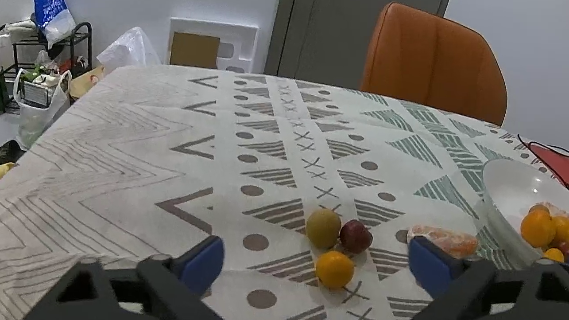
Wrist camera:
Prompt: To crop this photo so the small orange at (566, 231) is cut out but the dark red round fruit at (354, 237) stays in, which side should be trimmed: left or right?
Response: right

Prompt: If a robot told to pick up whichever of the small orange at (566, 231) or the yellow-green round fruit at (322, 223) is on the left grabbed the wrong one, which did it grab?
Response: the small orange

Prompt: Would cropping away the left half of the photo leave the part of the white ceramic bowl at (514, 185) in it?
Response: yes

